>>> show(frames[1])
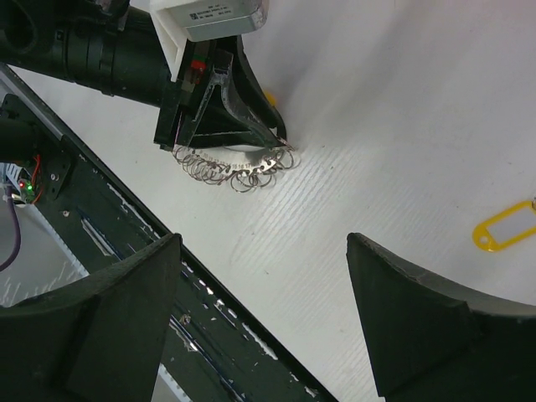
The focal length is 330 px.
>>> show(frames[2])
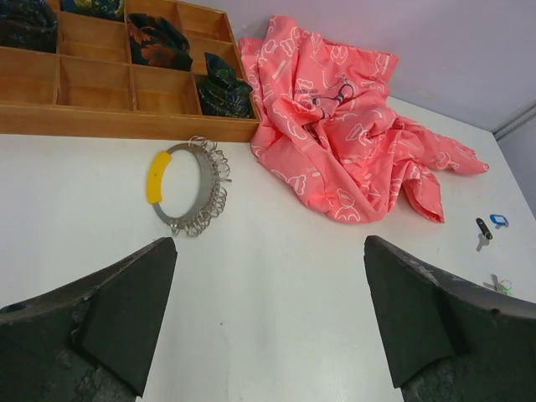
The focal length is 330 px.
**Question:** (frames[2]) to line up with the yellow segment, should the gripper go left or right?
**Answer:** Left

